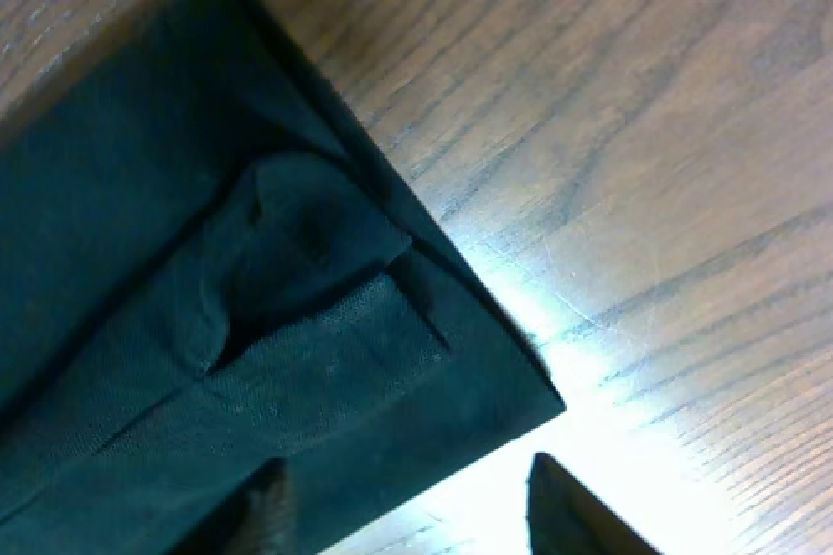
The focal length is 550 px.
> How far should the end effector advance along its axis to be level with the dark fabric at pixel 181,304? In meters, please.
Roughly 0.065m.
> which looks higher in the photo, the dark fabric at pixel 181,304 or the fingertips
In the photo, the dark fabric at pixel 181,304 appears higher than the fingertips.
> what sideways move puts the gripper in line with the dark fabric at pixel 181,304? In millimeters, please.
Maybe 63mm to the left.
